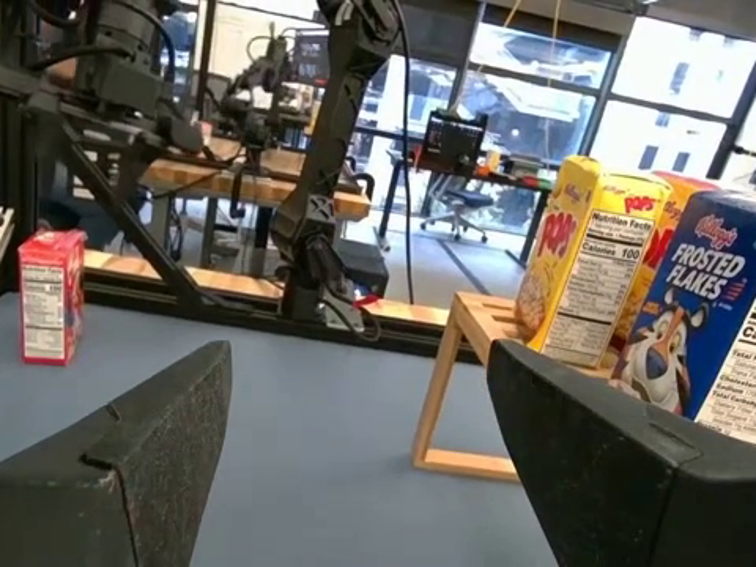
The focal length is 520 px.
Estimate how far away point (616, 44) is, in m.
4.185
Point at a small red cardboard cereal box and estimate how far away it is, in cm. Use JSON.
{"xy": [52, 251], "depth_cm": 47.4}
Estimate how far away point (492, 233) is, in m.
4.664
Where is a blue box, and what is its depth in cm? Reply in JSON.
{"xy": [725, 361], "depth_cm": 19.2}
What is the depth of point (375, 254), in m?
2.428
